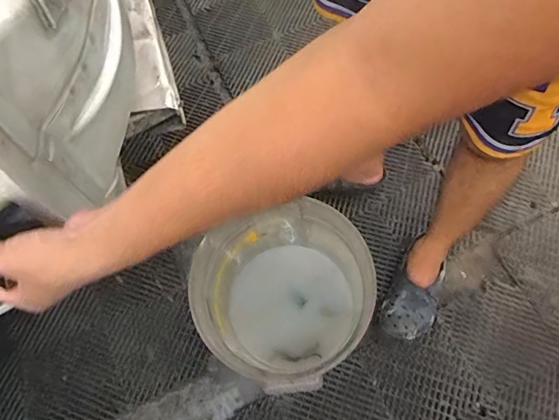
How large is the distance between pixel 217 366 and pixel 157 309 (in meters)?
0.186

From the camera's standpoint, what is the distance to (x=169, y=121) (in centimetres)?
74.6

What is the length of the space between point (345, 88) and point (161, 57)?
57.1cm

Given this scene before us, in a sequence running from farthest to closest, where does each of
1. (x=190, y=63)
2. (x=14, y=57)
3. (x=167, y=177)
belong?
1. (x=190, y=63)
2. (x=14, y=57)
3. (x=167, y=177)

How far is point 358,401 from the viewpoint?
90.5 centimetres

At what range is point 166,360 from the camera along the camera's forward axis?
0.943 meters

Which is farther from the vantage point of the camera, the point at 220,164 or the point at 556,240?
the point at 556,240

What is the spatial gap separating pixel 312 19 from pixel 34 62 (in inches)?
42.31

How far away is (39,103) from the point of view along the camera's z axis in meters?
0.398

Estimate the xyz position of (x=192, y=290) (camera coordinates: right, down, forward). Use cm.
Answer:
(-14.7, 13.6, 74.3)

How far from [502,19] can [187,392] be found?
0.921 m

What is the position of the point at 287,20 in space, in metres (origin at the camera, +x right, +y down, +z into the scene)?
(0.024, -0.571, 1.321)

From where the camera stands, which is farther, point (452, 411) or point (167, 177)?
point (452, 411)

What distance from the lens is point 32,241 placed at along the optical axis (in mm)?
336

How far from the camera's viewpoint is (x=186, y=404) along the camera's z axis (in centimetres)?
90.6

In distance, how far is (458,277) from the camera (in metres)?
1.006

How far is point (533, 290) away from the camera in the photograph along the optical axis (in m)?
0.989

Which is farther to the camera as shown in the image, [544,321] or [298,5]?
[298,5]

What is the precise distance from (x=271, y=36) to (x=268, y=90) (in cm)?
113.1

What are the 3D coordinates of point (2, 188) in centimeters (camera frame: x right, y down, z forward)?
(-22.1, -1.7, 34.9)

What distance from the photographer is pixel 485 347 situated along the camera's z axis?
94.0cm

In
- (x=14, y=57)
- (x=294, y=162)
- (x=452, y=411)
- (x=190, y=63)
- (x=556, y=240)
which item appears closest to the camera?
(x=294, y=162)

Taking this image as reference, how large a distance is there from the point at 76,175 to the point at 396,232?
0.764 m
